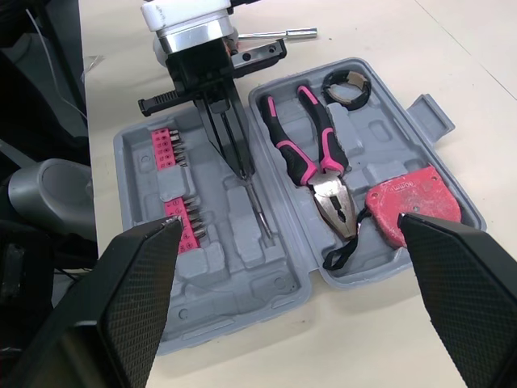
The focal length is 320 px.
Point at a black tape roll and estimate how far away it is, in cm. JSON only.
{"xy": [349, 77], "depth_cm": 30.3}
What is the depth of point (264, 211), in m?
0.24
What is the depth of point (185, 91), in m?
0.23
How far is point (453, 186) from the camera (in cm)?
22.9
